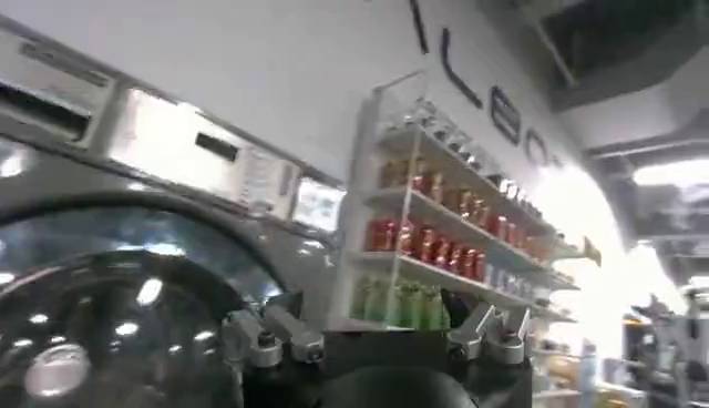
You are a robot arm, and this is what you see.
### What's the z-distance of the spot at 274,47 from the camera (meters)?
It's 1.682 m away.

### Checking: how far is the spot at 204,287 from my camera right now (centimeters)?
It's about 56.5 cm away.

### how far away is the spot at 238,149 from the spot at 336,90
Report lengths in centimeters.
Best guess: 144.4 cm.

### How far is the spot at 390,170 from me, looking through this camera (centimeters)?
That's 194.1 cm.

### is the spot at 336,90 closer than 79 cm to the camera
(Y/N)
N.

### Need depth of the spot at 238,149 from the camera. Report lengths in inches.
It's 23.1 in away.

